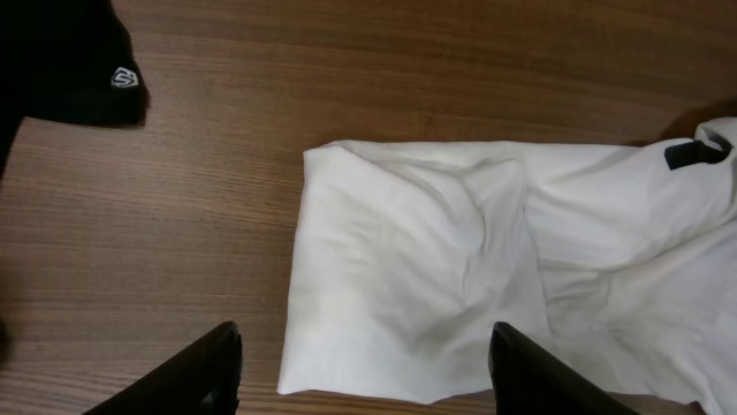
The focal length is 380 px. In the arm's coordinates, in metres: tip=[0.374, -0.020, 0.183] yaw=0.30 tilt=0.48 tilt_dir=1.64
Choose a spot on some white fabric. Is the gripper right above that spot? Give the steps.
White fabric: pixel (564, 240)
Going straight down, the gripper lands at: (339, 260)
Error right in the image ≈ 0.192 m
Error up in the image ≈ 0.011 m
Image right, in the arm's axes = (cos(yaw), sin(yaw)) = (cos(0.30), sin(0.30)) = (0.955, 0.296)
Image up, in the arm's axes = (-sin(yaw), cos(yaw)) = (-0.296, 0.955)
Move = error right · image right + error up · image up = 0.192 · (0.955, 0.296) + 0.011 · (-0.296, 0.955) = (0.180, 0.067) m
New position = tip + move = (0.374, -0.020) + (0.180, 0.067) = (0.554, 0.047) m
Length of the move = √(0.180² + 0.067²) = 0.192 m
Lined up (within 0.02 m)? 0.192 ≥ 0.02, so no
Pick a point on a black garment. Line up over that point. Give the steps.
Black garment: pixel (67, 65)
Going straight down, the gripper lands at: (339, 260)
Error right in the image ≈ -0.184 m
Error up in the image ≈ 0.129 m
Image right, in the arm's axes = (cos(yaw), sin(yaw)) = (cos(0.30), sin(0.30)) = (0.955, 0.296)
Image up, in the arm's axes = (-sin(yaw), cos(yaw)) = (-0.296, 0.955)
Move = error right · image right + error up · image up = -0.184 · (0.955, 0.296) + 0.129 · (-0.296, 0.955) = (-0.214, 0.069) m
New position = tip + move = (0.374, -0.020) + (-0.214, 0.069) = (0.160, 0.049) m
Length of the move = √((-0.214)² + 0.069²) = 0.225 m
Lined up before moving (within 0.02 m)? 0.225 ≥ 0.02, so no
